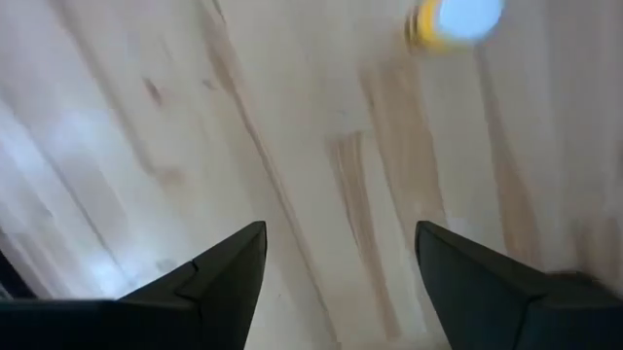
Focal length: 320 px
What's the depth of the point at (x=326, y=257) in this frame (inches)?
About 12.3 in.
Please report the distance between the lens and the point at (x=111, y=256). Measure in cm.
About 34.7 cm.
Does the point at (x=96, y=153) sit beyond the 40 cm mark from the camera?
No.
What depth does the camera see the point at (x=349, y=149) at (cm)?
About 26.8 cm.
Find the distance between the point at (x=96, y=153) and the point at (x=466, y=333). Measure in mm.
About 337 mm.
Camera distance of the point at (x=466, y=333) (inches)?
About 3.1 in.
